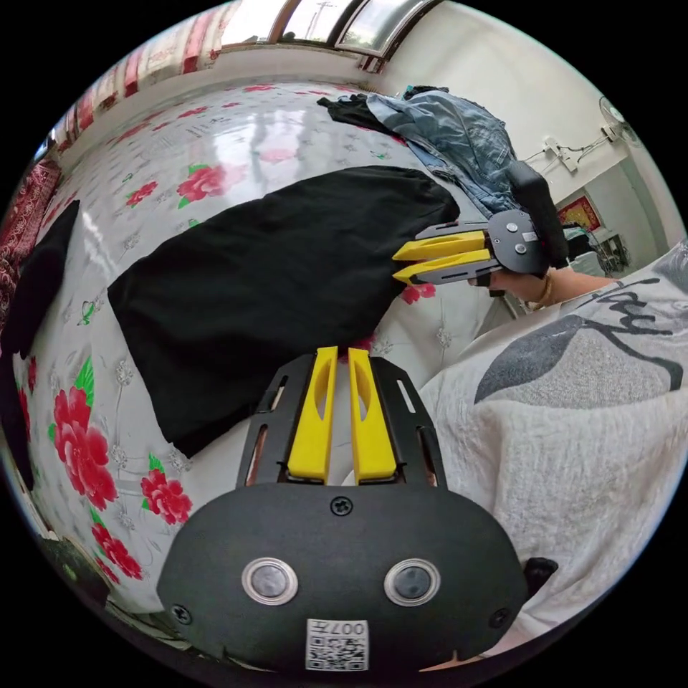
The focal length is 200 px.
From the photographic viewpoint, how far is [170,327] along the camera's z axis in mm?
178

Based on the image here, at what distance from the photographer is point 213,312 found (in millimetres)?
197

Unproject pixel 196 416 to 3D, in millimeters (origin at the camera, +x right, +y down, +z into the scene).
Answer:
(-159, 70, 171)

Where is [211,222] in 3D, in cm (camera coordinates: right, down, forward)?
(-18.6, -17.6, 20.7)

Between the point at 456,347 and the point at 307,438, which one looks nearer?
the point at 307,438

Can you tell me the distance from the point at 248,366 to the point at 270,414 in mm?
144

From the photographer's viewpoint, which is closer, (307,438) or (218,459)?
(307,438)

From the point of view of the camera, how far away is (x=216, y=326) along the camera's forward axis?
0.196 m

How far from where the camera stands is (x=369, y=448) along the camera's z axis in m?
0.068

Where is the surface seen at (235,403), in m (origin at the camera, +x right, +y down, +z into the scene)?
(-0.116, 0.056, 0.189)

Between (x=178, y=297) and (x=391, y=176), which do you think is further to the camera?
(x=391, y=176)

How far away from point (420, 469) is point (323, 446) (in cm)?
3.6

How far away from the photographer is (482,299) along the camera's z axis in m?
0.348

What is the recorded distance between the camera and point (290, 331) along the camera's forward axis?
22.0 cm

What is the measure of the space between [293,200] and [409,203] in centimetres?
20.7

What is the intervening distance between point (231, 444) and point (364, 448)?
183 millimetres

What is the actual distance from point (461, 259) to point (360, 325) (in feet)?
0.447

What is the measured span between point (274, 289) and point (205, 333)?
95mm

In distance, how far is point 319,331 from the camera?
22.6 centimetres

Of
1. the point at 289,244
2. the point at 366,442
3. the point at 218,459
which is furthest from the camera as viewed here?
the point at 289,244

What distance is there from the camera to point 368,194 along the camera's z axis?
11.21 inches

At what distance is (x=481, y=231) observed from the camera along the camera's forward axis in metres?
0.172

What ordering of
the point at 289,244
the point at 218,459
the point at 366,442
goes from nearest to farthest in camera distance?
the point at 366,442 → the point at 218,459 → the point at 289,244
